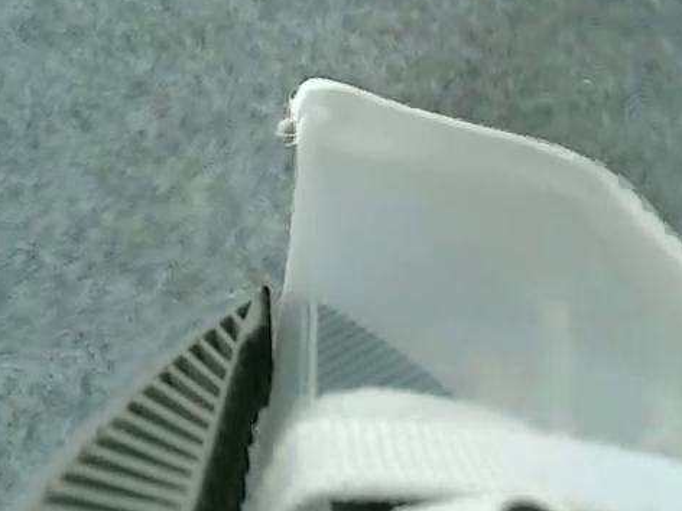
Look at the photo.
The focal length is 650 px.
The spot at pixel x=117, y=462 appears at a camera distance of 9.1 cm.
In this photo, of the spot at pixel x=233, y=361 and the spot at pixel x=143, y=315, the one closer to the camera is the spot at pixel x=233, y=361.
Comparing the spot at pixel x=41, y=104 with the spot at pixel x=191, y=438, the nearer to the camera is the spot at pixel x=191, y=438.
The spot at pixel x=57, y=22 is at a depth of 24.7 cm.
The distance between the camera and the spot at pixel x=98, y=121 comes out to 25.0 cm.
